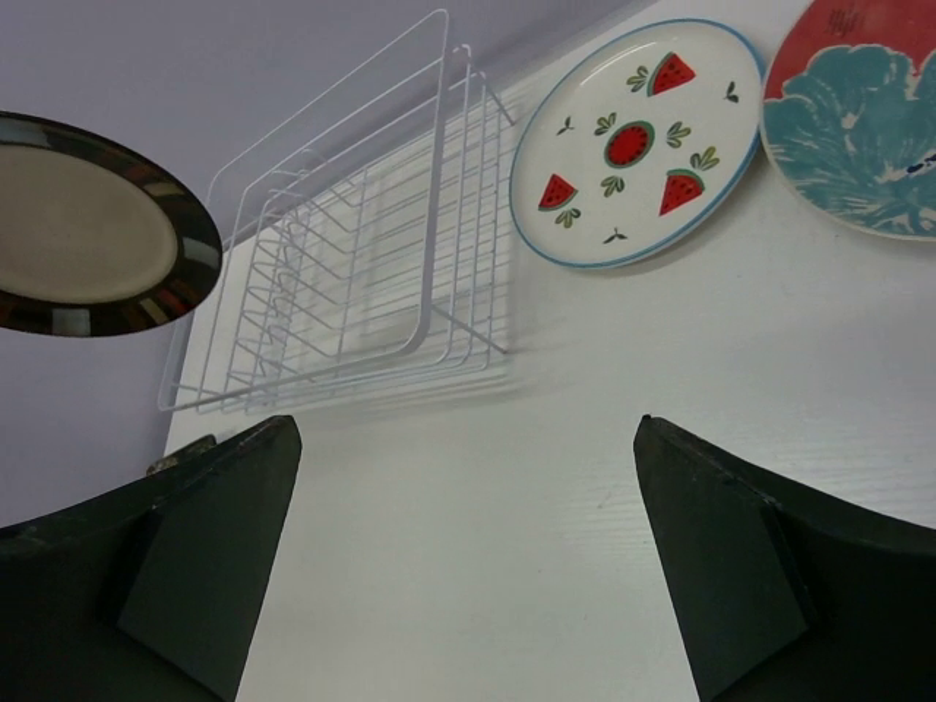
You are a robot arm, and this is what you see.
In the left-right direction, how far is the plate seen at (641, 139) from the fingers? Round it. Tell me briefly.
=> Something like 13 cm right.
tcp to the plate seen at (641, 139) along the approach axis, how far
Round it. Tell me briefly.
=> Approximately 32 cm.
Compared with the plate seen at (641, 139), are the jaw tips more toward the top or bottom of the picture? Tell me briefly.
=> The jaw tips are nearer the bottom of the picture than the plate seen at (641, 139).
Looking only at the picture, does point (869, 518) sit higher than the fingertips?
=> No.
